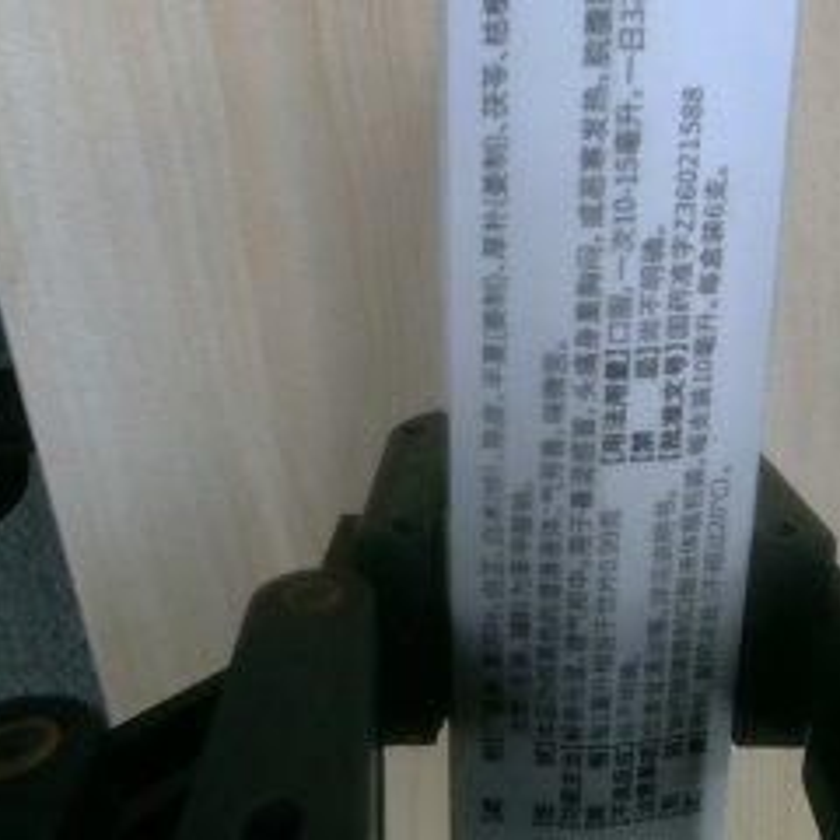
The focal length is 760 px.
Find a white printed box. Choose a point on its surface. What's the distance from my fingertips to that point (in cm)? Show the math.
Where the fingertips would meet: pixel (548, 464), depth ~ 11.2 cm
White printed box: pixel (600, 351), depth ~ 6.4 cm
Ahead = object depth - fingertip depth = 6.4 - 11.2 = -4.8 cm
Right of the fingertips ~ 0.0 cm
Down from the fingertips ~ -1.2 cm
Straight-line distance = sqrt(ahead**2 + right**2 + down**2) = sqrt((-4.8)**2 + 0.0**2 + (-1.2)**2) = 4.9 cm
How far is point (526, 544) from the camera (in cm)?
6.8
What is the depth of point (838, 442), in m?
0.176
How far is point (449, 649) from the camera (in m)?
0.075
